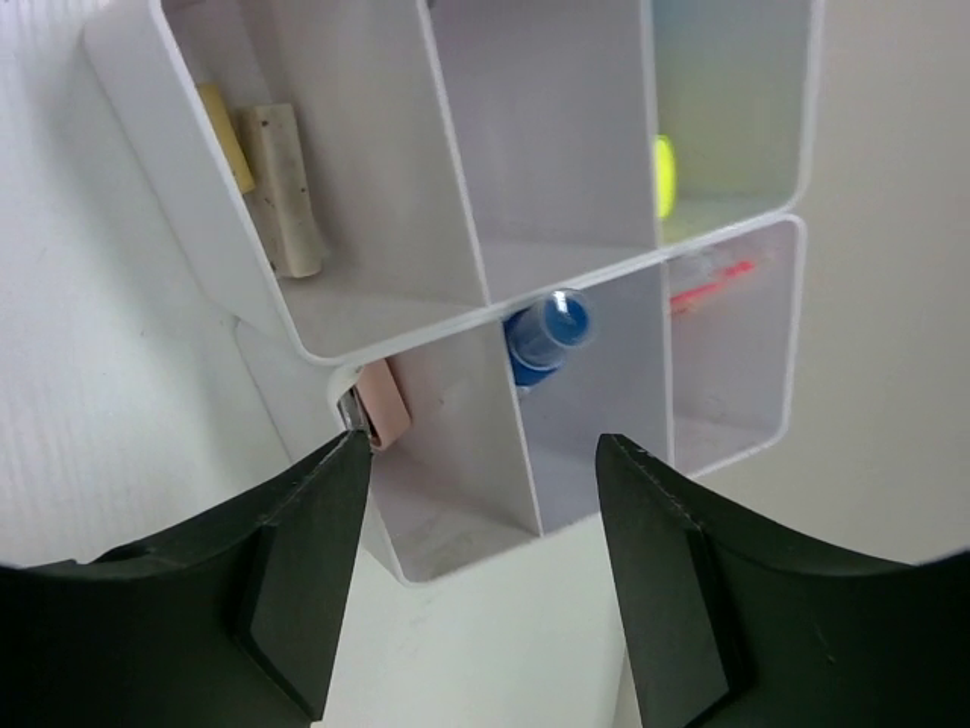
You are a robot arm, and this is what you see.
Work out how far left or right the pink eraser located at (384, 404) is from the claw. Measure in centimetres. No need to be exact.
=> left: 4
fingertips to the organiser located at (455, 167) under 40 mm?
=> no
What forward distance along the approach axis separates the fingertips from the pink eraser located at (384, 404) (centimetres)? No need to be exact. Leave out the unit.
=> 6
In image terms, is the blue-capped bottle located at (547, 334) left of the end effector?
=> no
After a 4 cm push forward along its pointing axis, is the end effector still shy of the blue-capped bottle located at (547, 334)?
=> no
